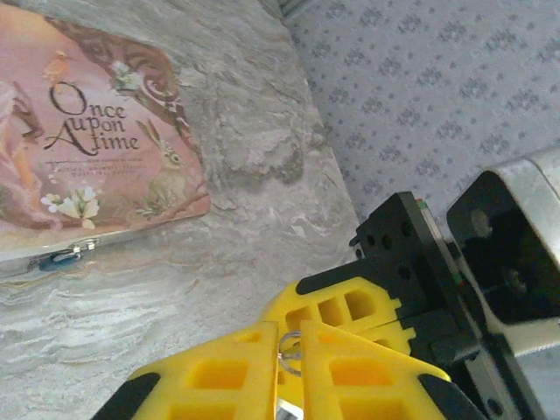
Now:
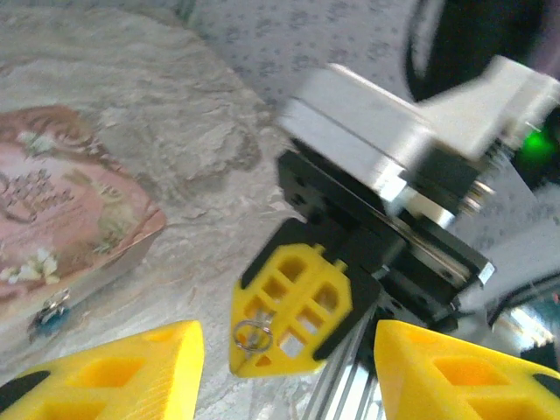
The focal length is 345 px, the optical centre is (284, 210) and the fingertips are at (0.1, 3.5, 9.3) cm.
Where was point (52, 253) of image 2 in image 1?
[97, 196]
